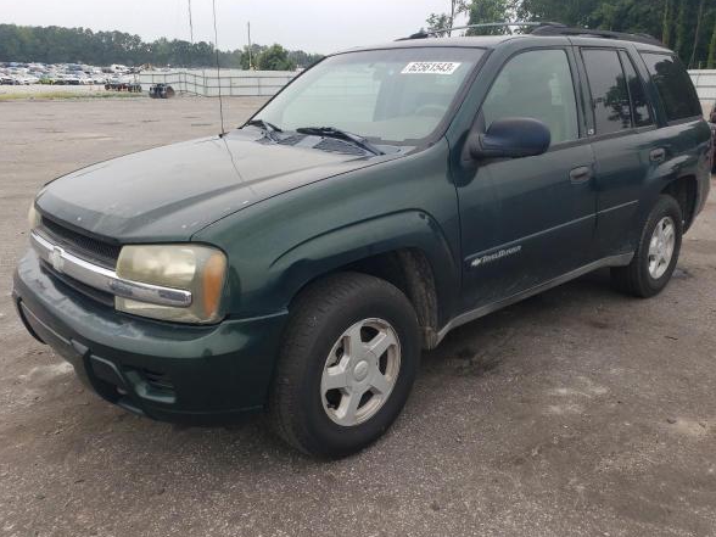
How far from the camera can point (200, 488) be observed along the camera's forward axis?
8.44 ft

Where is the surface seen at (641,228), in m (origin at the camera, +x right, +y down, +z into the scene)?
(1.87, -0.27, 4.32)

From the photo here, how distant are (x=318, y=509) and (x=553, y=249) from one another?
6.34 feet

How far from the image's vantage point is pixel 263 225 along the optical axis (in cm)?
233

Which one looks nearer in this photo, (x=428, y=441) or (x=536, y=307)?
(x=428, y=441)

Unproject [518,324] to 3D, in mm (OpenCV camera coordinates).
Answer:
(1028, 360, 4189)

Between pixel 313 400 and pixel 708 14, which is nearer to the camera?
pixel 313 400

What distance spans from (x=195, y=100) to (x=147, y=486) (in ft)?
119

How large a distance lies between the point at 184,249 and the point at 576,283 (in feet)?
11.8

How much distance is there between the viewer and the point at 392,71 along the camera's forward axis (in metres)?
3.53

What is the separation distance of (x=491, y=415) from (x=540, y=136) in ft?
4.28

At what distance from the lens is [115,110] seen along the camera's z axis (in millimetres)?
27637

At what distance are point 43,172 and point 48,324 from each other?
8988mm

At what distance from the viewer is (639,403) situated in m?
3.19

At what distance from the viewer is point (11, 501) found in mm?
2503

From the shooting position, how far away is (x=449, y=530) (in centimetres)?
231

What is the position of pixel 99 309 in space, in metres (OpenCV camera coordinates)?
(-0.97, 0.16, 2.46)

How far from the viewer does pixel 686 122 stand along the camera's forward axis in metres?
4.65

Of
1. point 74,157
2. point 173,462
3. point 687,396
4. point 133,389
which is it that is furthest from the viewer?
point 74,157

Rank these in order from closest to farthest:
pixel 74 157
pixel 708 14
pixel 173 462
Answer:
pixel 173 462, pixel 74 157, pixel 708 14

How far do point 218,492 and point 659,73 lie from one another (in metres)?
3.93

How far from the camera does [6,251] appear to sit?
584 cm

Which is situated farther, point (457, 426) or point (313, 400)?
point (457, 426)
